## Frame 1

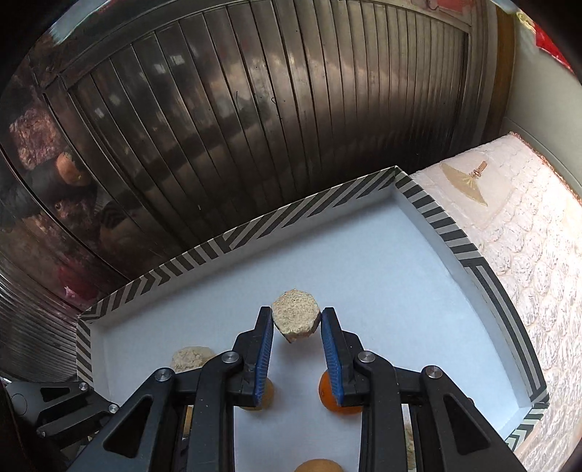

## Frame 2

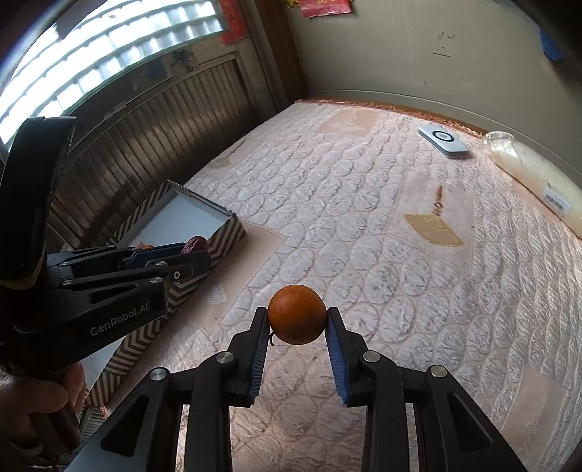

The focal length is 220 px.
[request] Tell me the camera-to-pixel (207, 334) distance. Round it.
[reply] about 8 inches
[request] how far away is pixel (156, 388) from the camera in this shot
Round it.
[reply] about 2 inches
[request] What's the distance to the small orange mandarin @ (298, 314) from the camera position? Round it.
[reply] about 4 inches
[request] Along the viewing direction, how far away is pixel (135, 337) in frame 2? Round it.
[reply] about 8 inches
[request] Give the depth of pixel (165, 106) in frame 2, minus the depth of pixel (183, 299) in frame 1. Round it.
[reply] 8 inches
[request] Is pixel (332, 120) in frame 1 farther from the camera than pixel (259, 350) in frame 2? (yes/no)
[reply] yes
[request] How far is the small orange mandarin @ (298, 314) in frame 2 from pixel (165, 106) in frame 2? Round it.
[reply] about 22 inches
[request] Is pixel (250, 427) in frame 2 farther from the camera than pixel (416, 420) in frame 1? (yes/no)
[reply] yes
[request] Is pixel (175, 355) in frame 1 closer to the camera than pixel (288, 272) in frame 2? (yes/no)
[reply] yes
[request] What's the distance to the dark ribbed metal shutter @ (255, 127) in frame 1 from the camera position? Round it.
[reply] about 8 inches
